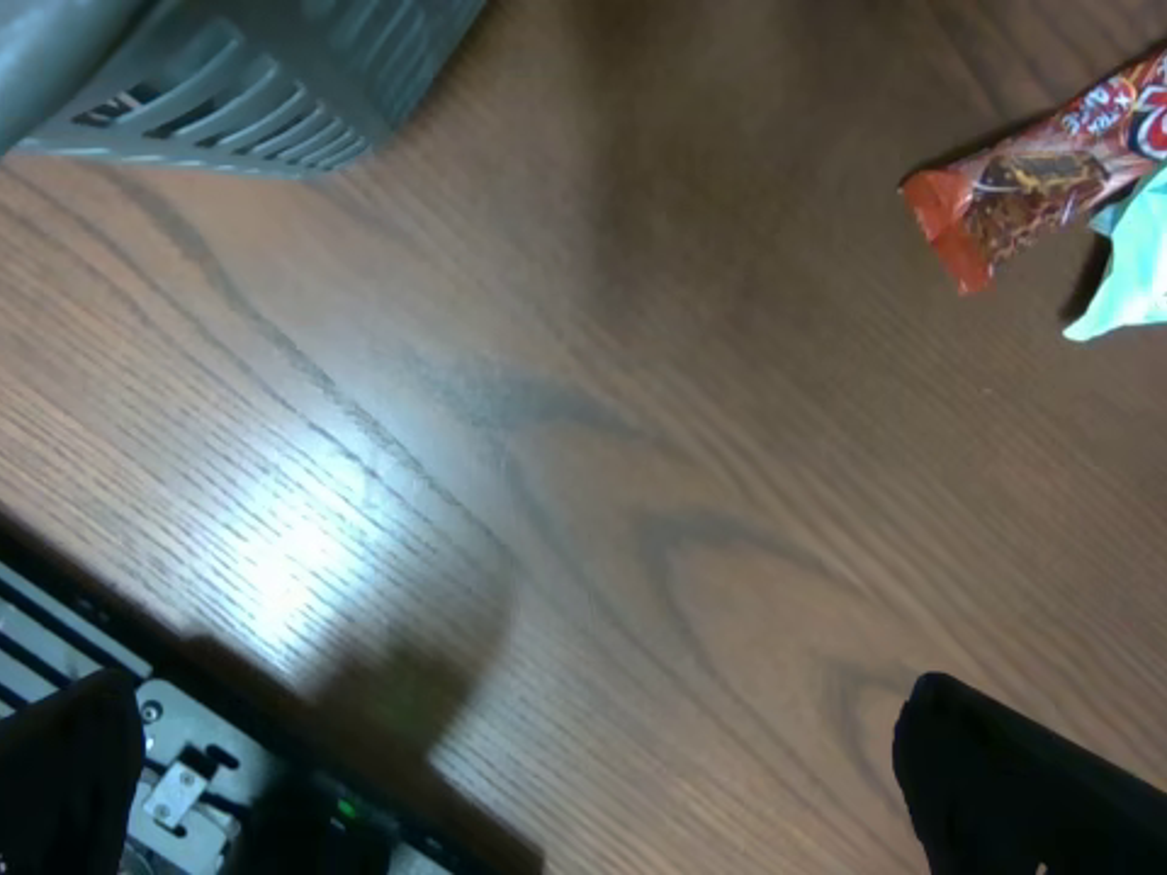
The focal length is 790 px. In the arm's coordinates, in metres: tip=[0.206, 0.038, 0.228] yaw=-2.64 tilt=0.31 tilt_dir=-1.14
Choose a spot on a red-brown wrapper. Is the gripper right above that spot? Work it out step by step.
Red-brown wrapper: at (1027, 185)
Going straight down, the gripper lands at: (502, 436)
Error right in the image ≈ 0.203 m
Error up in the image ≈ 0.103 m
Image right, in the arm's axes = (cos(yaw), sin(yaw)) = (cos(-2.64), sin(-2.64)) = (-0.877, -0.481)
Image up, in the arm's axes = (-sin(yaw), cos(yaw)) = (0.481, -0.877)
Move = error right × image right + error up × image up = 0.203 × (-0.877, -0.481) + 0.103 × (0.481, -0.877) = (-0.128, -0.188) m
New position = tip + move = (0.206, 0.038) + (-0.128, -0.188) = (0.078, -0.150) m
Length of the move = √((-0.128)² + (-0.188)²) = 0.227 m
Lined up (within 0.02 m)? 0.227 ≥ 0.02, so no
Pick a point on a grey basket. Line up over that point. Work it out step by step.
Grey basket: at (254, 86)
Going straight down, the gripper lands at: (502, 436)
Error right in the image ≈ -0.046 m
Error up in the image ≈ 0.089 m
Image right, in the arm's axes = (cos(yaw), sin(yaw)) = (cos(-2.64), sin(-2.64)) = (-0.877, -0.481)
Image up, in the arm's axes = (-sin(yaw), cos(yaw)) = (0.481, -0.877)
Move = error right × image right + error up × image up = -0.046 × (-0.877, -0.481) + 0.089 × (0.481, -0.877) = (0.083, -0.056) m
New position = tip + move = (0.206, 0.038) + (0.083, -0.056) = (0.289, -0.018) m
Length of the move = √(0.083² + (-0.056)²) = 0.100 m
Lined up already (within 0.02 m)? 0.100 ≥ 0.02, so no
